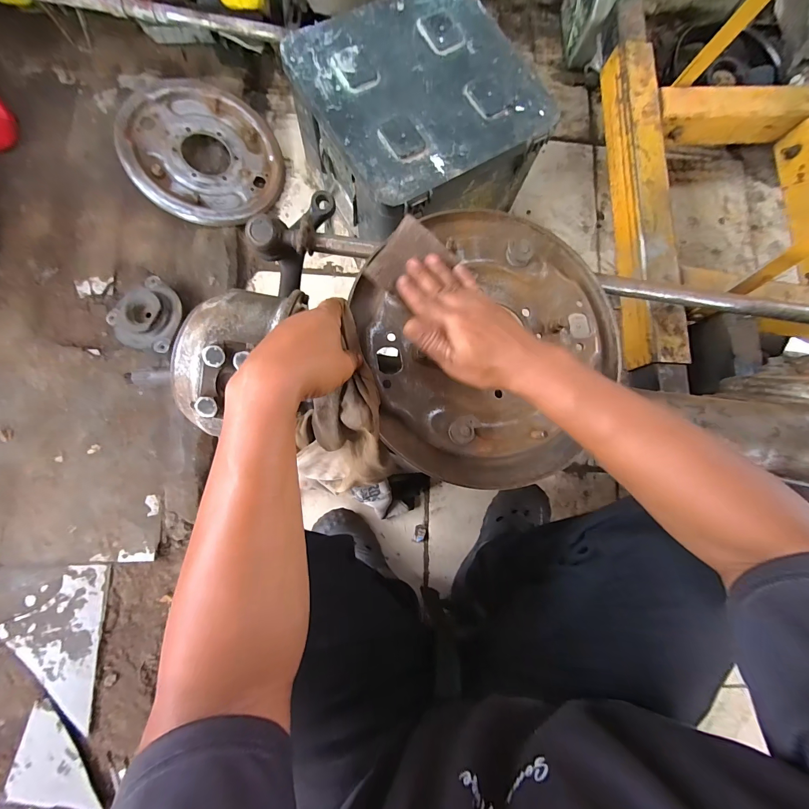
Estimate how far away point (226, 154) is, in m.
0.721
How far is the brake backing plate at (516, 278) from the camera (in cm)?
37.3
